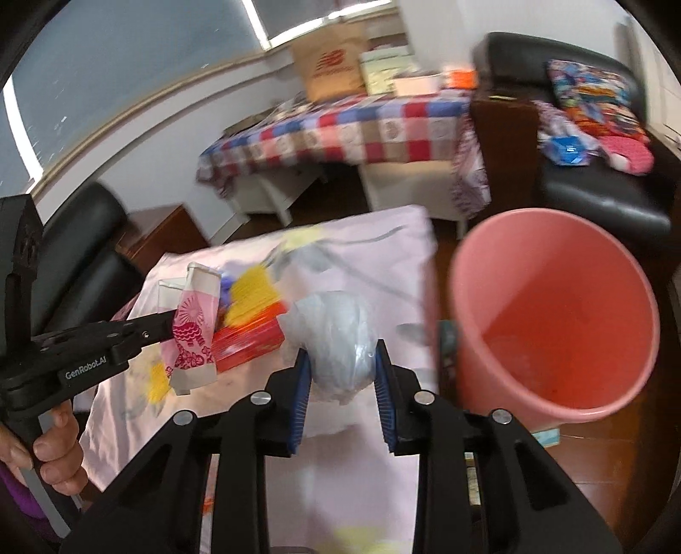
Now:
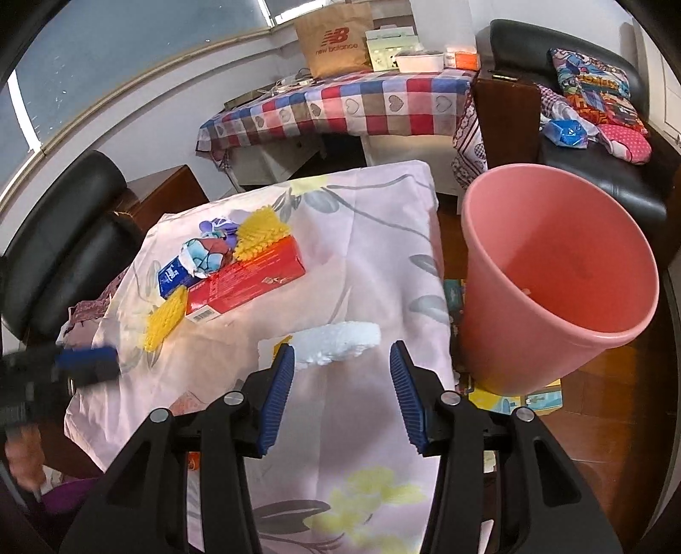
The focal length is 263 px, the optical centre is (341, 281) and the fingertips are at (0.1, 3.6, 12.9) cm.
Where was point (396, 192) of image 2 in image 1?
[387, 248]
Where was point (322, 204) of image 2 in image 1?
[313, 262]
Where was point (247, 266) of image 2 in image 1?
[241, 332]
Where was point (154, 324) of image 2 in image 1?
[157, 375]
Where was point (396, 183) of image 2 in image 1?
[388, 237]
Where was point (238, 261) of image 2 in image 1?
[232, 326]
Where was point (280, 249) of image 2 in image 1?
[271, 315]
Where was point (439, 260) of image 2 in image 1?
[431, 323]
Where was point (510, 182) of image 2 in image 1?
[507, 230]
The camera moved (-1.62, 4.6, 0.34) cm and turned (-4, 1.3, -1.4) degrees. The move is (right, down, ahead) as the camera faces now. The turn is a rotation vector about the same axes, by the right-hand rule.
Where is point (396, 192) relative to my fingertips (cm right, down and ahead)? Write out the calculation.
Match in image 1: (387, 248)
Lens distortion: too large to triangulate
Depth by eye ≈ 28.9 cm
Right of the camera ≈ 6.3 cm
Down from the camera ≈ -10.3 cm
Offset = (right, down, depth) - fingertips = (6.3, -10.3, 28.9) - (0.1, 3.6, 12.9) = (6.2, -13.9, 16.0) cm
If I closed now, would that point be between the fingertips? no
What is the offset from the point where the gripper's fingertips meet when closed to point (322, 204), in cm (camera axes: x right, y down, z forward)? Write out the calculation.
Match in image 1: (313, 262)
Lens distortion: small
Corrected for the turn = (313, 262) rotated by (4, -1.3, 1.4) degrees = (307, 243)
Disparity in y = 243 - 204 = 39 px
Pixels from centre = 243 - 281 = -38 px
Depth = (focal length · move down - pixels from centre · move ahead) / disparity = (263 · 4.6 - (-38) · 0.34) / 39 = (1209.8 - (-12.92)) / 39 = 1222.72 / 39 = 31.4 cm
Right of the camera ≈ -2.3 cm
Down from the camera ≈ -9.4 cm
Offset = (right, down, depth) - fingertips = (-2.3, -9.4, 31.4) - (0.1, 3.6, 12.9) = (-2.4, -13.0, 18.5) cm
If I closed now, would that point be between the fingertips? no
